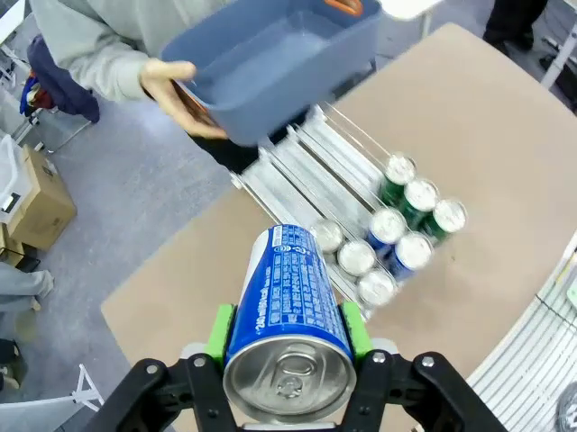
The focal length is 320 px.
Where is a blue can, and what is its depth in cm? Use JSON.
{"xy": [286, 310], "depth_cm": 11.3}
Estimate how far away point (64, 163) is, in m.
1.980
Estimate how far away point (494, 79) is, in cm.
65.1
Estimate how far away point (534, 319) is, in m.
0.593
